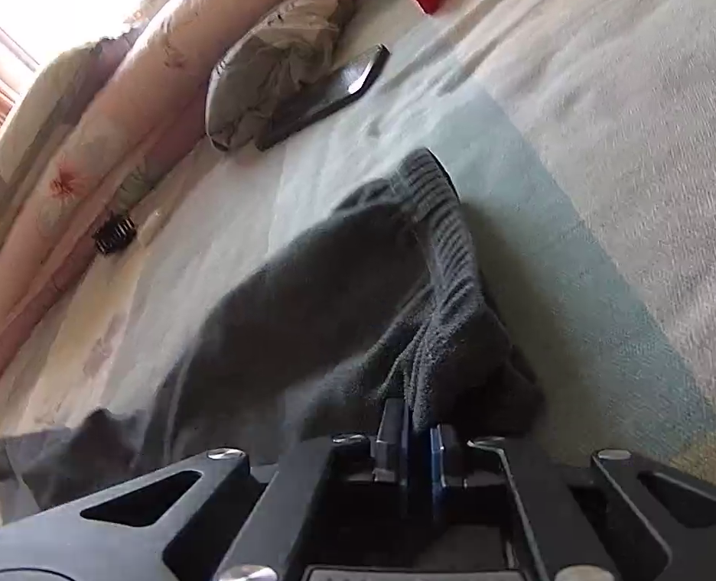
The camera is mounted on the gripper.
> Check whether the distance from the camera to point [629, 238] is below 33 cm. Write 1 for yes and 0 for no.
1
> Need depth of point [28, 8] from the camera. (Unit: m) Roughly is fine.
2.31 m.
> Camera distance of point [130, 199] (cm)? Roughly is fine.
100 cm.
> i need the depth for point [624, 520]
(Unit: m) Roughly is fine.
0.07 m.
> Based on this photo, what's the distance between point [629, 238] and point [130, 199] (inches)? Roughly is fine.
39 in.
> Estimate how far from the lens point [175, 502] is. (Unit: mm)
77 mm.
